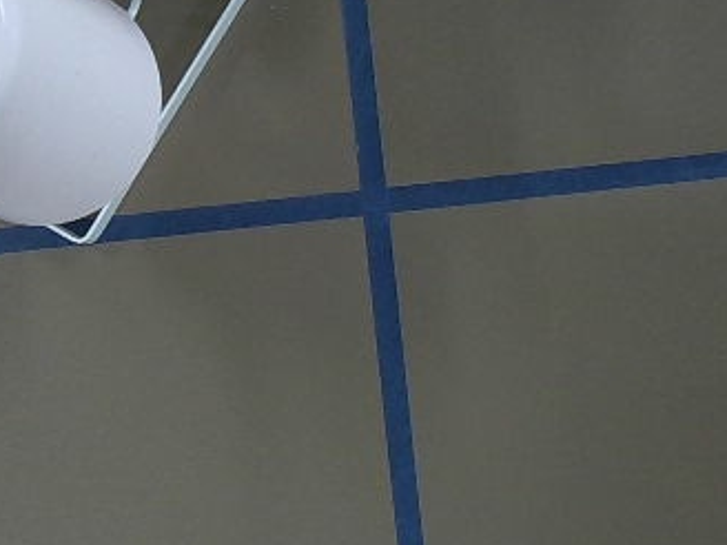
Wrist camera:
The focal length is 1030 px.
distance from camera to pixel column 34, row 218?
299 millimeters
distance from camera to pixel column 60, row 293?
397 millimeters
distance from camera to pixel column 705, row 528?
400 millimeters
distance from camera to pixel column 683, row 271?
400 millimeters
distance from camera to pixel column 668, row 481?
400 millimeters
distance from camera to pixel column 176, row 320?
398 millimeters
